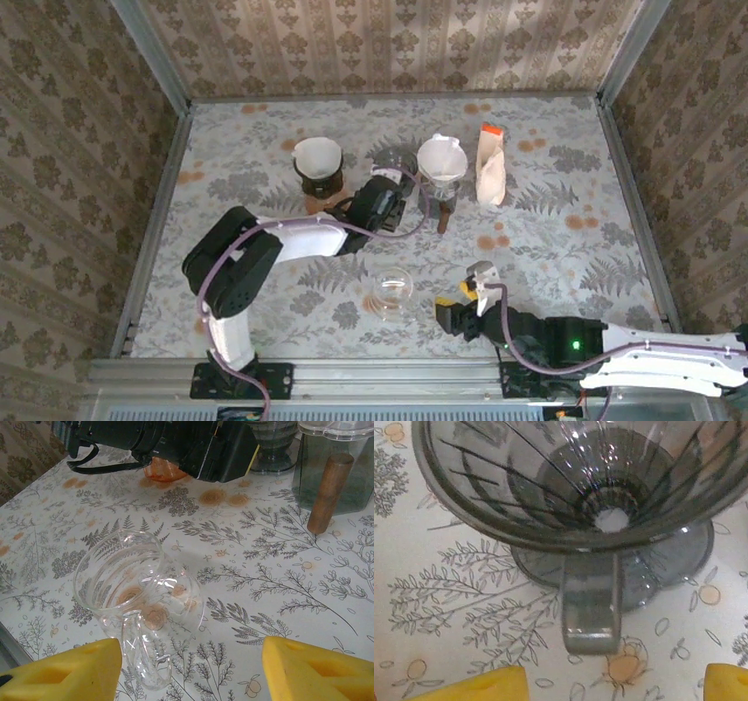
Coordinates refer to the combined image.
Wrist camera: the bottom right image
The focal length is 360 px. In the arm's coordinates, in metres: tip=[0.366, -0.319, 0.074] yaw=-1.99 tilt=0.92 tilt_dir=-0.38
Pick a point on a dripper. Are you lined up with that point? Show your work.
Dripper: at (596, 450)
Spot straight below the gripper: (622, 697)
Offset right in the picture ≈ -0.007 m
Offset up in the picture ≈ 0.091 m
Picture right, in the arm's axes = (cos(yaw), sin(yaw)) = (cos(-1.99), sin(-1.99)) = (-0.407, -0.913)
Picture up, in the arm's axes = (-sin(yaw), cos(yaw)) = (0.913, -0.407)
Move = offset right × picture right + offset up × picture up = -0.007 × (-0.407, -0.913) + 0.091 × (0.913, -0.407) = (0.086, -0.031) m
New position = tip + move = (0.366, -0.319) + (0.086, -0.031) = (0.452, -0.350) m
Length of the move = √(0.086² + (-0.031)²) = 0.091 m
Lined up (within 0.02 m)? 0.091 ≥ 0.02, so no
